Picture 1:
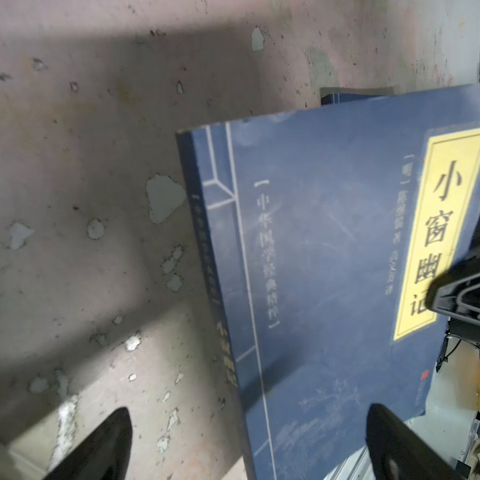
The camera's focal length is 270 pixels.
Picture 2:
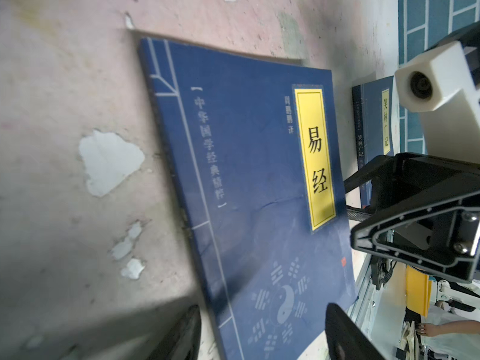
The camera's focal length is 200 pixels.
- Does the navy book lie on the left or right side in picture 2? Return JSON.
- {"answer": "right"}
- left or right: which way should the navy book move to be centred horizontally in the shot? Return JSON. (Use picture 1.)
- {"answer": "left"}
